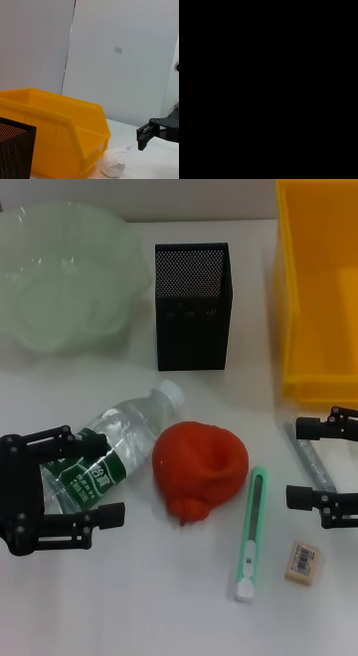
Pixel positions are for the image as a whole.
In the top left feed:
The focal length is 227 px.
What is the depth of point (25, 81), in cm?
66.8
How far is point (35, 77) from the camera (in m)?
0.72
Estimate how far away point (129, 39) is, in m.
0.84
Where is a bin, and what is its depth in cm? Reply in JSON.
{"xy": [56, 127], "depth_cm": 37.2}
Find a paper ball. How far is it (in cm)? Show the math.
Position in the image: (113, 162)
Opposite edges: (103, 155), (125, 163)
Apparent size = sqrt((125 - 103)^2 + (163 - 155)^2) = 23 px
Actual size ≈ 4.4 cm
Depth = focal length * actual size / apparent size = 227 * 4.4 / 23 = 43.4 cm
